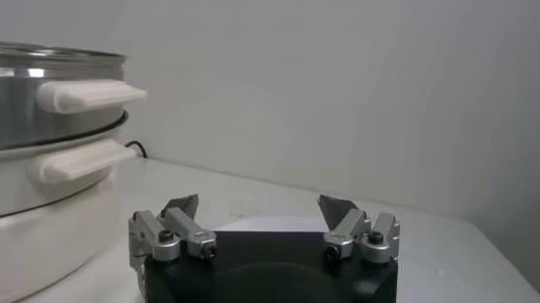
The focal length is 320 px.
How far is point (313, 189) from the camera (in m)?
0.590
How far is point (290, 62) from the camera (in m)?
0.560
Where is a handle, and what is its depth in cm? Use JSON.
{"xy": [66, 97], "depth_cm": 23.9}
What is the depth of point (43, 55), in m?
0.244
